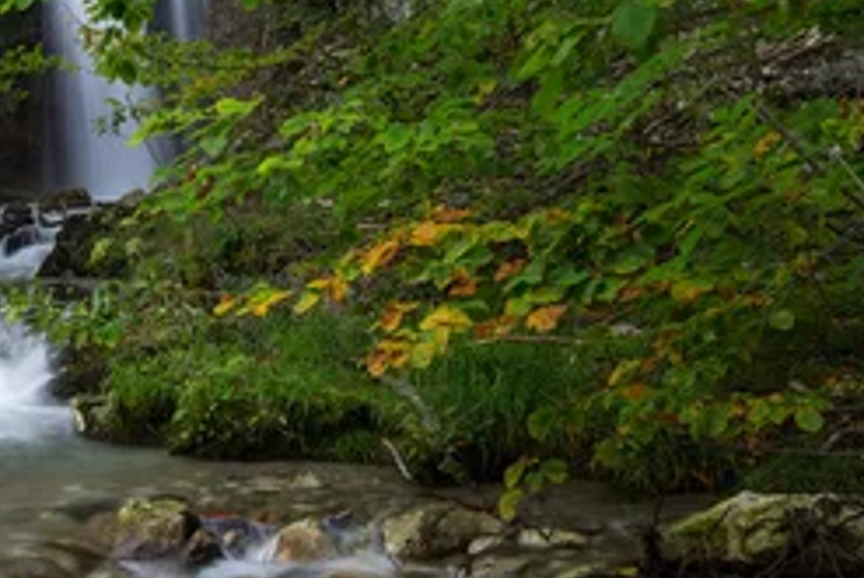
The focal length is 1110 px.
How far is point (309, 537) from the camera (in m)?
5.402
